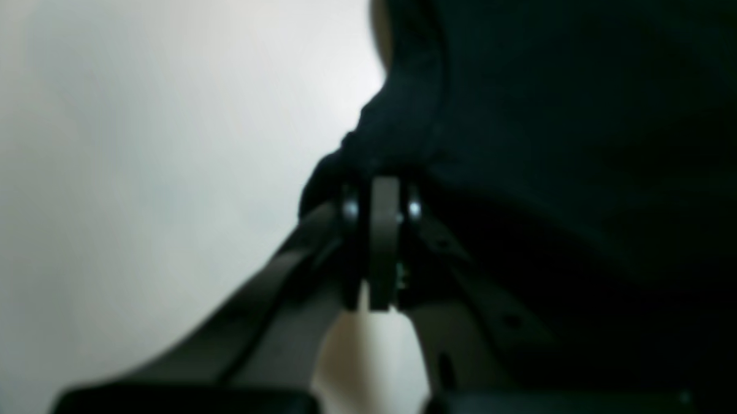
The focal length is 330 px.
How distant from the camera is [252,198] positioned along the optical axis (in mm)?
174

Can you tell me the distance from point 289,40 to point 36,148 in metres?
0.152

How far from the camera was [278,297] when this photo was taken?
65 millimetres

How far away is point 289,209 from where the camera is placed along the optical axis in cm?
17.2

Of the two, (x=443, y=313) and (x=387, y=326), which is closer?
(x=443, y=313)

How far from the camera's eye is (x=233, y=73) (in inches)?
7.45

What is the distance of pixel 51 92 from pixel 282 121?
5.35 inches

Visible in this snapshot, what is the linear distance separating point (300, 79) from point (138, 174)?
0.101m

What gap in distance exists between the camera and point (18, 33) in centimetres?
20.0

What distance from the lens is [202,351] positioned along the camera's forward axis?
52mm

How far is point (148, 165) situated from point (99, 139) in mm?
33

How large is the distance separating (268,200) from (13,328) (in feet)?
0.462

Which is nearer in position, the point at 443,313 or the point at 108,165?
the point at 443,313

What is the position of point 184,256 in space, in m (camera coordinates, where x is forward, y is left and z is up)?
(0.168, 0.093, -0.025)

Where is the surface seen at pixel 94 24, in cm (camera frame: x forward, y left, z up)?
(19.9, 16.3, 10.9)

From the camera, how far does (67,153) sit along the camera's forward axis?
182 millimetres

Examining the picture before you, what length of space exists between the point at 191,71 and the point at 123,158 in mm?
61

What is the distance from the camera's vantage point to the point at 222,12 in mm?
198

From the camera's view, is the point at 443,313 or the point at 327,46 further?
the point at 327,46

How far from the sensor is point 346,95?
18.5 cm

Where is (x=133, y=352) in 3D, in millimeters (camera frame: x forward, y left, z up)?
(159, 113, -70)
